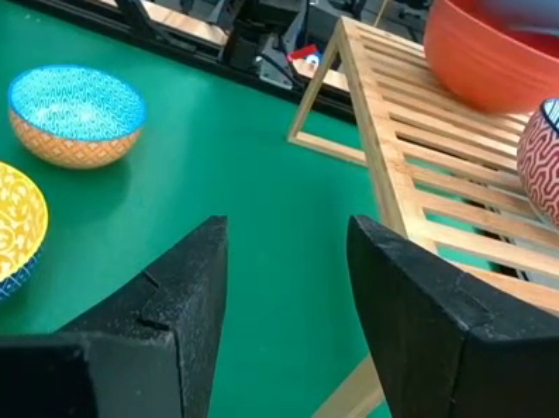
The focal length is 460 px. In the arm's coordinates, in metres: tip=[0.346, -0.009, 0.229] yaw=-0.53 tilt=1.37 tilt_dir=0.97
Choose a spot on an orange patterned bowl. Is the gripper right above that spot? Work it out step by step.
Orange patterned bowl: pixel (503, 68)
Spot straight below the gripper: below the picture
Offset right in the picture ≈ 0.197 m
Offset up in the picture ≈ 0.272 m
Picture right, in the arm's axes = (cos(yaw), sin(yaw)) = (cos(-0.53), sin(-0.53)) = (0.863, -0.506)
Picture up, in the arm's axes = (-sin(yaw), cos(yaw)) = (0.506, 0.863)
Move = offset right * picture right + offset up * picture up = 0.197 * (0.863, -0.506) + 0.272 * (0.506, 0.863) = (0.308, 0.135) m
New position = tip + move = (0.346, -0.009) + (0.308, 0.135) = (0.654, 0.126) m
Length of the move = sqrt(0.308^2 + 0.135^2) = 0.336 m
Lined up (within 0.02 m)? 0.336 >= 0.02, so no
